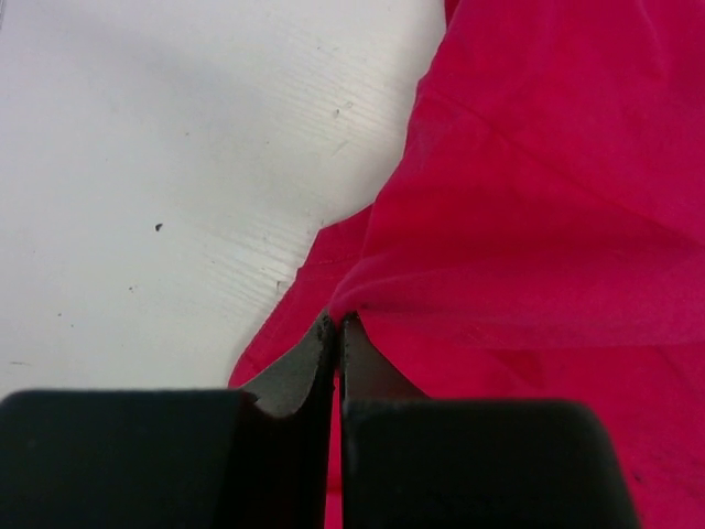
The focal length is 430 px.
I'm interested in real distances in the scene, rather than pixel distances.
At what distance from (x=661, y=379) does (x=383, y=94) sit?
0.20 metres

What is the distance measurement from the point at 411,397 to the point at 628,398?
0.20 meters

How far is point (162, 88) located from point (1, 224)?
12.3cm

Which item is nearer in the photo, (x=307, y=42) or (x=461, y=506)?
(x=461, y=506)

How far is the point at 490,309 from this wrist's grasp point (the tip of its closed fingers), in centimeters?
7.4

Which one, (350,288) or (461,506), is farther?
(350,288)

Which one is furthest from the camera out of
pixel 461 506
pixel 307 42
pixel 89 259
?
pixel 89 259

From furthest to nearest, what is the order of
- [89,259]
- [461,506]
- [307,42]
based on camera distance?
[89,259] > [307,42] > [461,506]

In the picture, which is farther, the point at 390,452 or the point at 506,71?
the point at 506,71

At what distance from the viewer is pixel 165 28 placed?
205 mm

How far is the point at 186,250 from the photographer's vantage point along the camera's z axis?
23.1cm

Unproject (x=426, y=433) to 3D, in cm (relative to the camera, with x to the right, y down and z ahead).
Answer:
(0.5, 1.3, 3.2)

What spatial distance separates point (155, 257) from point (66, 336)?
0.259ft

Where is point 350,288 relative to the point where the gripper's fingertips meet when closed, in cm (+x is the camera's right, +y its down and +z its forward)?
(0.4, -1.6, 3.6)

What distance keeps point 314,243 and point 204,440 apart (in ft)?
0.62

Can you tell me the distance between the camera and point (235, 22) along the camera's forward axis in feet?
0.66

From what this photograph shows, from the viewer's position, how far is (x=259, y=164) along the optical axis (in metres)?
0.22

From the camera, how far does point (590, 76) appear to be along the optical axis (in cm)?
18.2

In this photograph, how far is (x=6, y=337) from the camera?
25.5 cm

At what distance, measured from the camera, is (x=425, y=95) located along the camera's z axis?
0.18m

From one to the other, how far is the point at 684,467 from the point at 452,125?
0.725 ft

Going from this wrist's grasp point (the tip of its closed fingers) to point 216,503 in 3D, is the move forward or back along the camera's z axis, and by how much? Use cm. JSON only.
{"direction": "back", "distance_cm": 11.7}

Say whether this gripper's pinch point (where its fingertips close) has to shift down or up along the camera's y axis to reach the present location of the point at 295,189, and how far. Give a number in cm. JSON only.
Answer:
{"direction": "up", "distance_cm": 6.4}

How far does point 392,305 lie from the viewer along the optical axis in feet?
0.60

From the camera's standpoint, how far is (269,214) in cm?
22.2

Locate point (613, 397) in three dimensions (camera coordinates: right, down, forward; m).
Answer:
(0.134, 0.069, 0.226)

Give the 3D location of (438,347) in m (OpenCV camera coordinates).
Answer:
(0.041, 0.041, 0.221)
